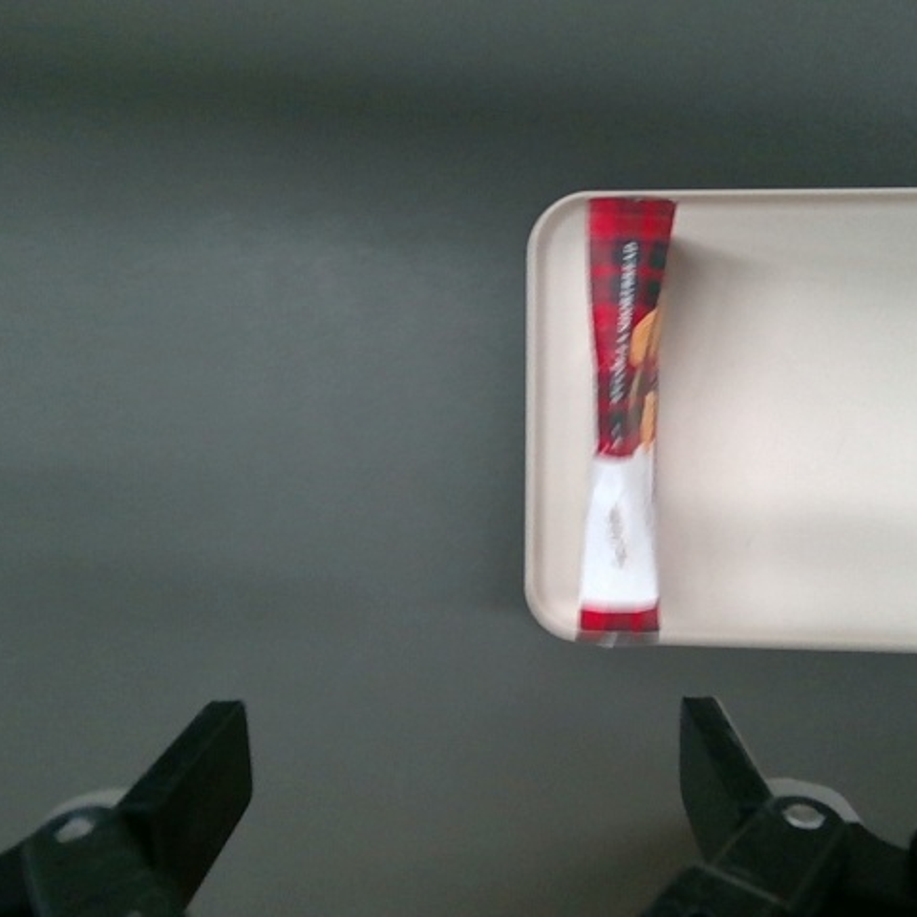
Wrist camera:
wrist-cam end effector alignment to the tray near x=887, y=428:
Right 0.231 meters and up 0.030 meters
estimated depth of the tray:
0.430 meters
